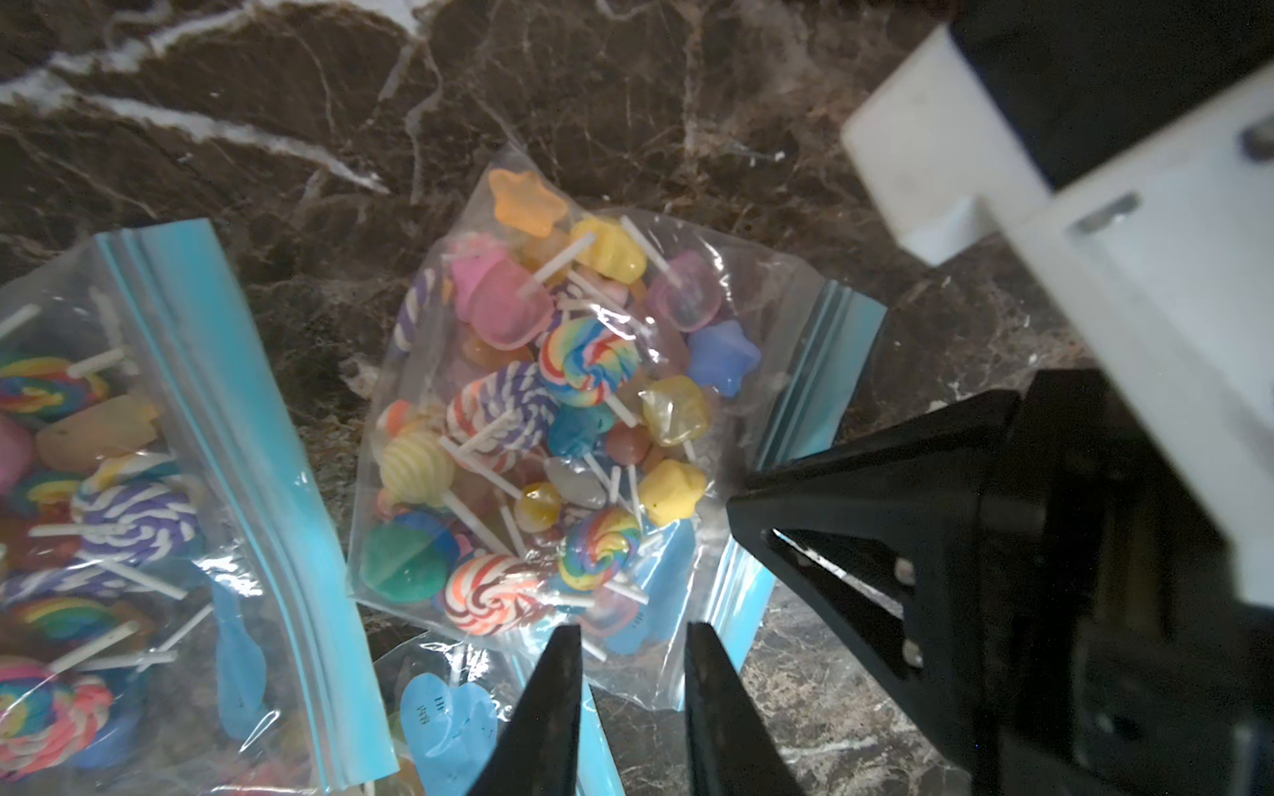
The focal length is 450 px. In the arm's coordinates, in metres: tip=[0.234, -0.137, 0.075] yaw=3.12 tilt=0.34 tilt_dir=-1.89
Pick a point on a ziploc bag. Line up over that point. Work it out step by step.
Ziploc bag: at (586, 371)
Going straight down, the gripper lands at: (616, 551)
Gap right in the image ≈ -0.008 m
Gap up in the image ≈ 0.053 m
Image right, in the arm's axes = (cos(yaw), sin(yaw)) = (cos(3.12), sin(3.12)) = (-1.000, 0.022)
Image up, in the arm's axes = (-sin(yaw), cos(yaw)) = (-0.022, -1.000)
Move = gap right × image right + gap up × image up = -0.008 × (-1.000, 0.022) + 0.053 × (-0.022, -1.000) = (0.007, -0.053) m
Target = tip + move = (0.234, -0.137) + (0.007, -0.053) = (0.241, -0.190) m
Length of the move = √(0.007² + (-0.053)²) = 0.053 m
Already lined up (within 0.02 m)? 0.053 ≥ 0.02, so no
